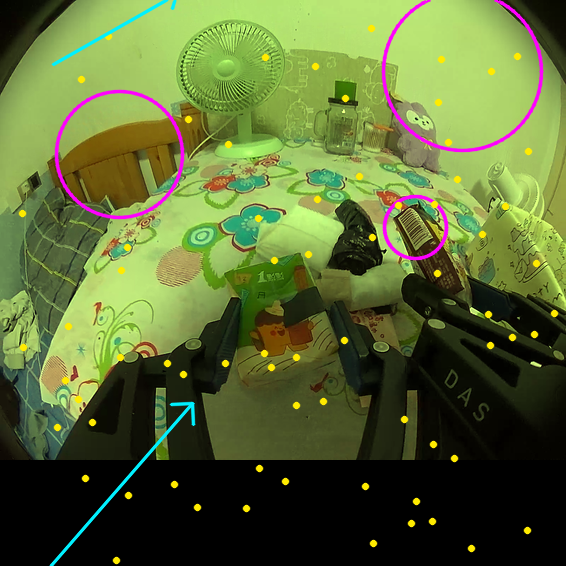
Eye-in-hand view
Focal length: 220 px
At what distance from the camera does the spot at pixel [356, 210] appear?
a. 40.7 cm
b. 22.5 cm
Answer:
b
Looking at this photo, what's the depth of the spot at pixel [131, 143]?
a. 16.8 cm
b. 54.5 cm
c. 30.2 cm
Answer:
b
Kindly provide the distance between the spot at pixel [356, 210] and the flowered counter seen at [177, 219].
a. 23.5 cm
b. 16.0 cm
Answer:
a
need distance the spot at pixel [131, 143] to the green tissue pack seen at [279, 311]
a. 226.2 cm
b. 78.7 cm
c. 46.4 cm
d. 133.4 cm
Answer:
b
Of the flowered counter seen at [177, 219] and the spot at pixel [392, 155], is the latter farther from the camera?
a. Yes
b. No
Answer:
a
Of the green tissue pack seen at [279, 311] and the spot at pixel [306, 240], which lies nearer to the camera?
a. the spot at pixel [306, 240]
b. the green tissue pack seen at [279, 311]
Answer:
b
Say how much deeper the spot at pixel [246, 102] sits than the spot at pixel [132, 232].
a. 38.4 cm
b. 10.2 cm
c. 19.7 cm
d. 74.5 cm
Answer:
b
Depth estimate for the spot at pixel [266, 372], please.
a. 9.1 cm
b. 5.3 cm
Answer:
a
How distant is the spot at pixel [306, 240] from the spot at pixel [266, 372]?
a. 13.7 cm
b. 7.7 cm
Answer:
a
